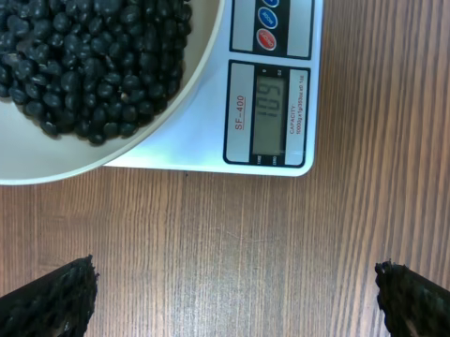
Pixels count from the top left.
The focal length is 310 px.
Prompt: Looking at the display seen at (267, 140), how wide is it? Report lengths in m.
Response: Around 0.02 metres, I'd say.

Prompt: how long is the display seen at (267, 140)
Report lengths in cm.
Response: Approximately 5 centimetres.

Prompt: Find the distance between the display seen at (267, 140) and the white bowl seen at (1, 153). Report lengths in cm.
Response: approx 14 centimetres

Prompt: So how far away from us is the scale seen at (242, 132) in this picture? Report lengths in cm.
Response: It's 20 centimetres away.

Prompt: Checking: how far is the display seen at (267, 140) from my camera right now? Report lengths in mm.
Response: 203 millimetres, roughly.

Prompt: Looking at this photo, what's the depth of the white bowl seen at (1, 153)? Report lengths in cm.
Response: It's roughly 14 centimetres from the lens.

